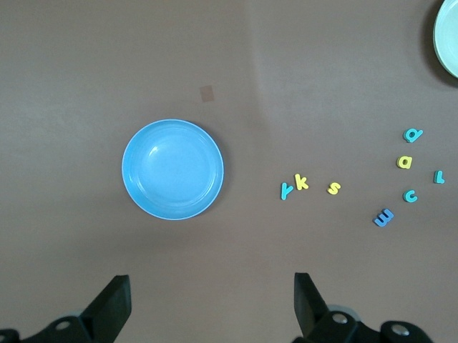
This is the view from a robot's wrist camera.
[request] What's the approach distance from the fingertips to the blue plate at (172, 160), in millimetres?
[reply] ~398 millimetres.
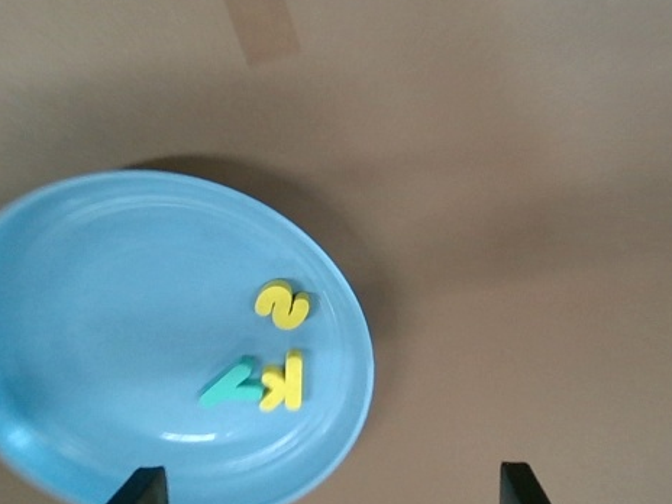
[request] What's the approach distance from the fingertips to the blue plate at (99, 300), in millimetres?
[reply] ~109 millimetres.
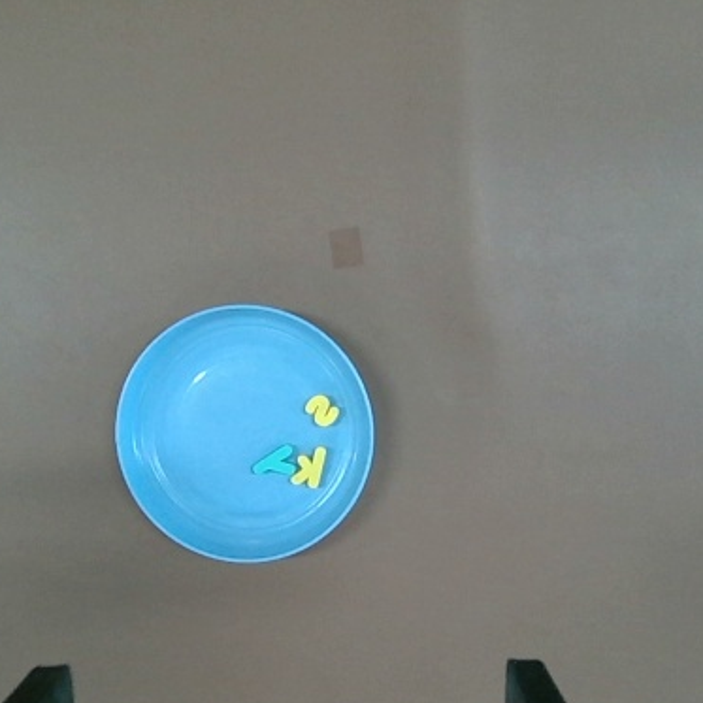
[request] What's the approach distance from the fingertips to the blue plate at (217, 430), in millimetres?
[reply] ~416 millimetres.
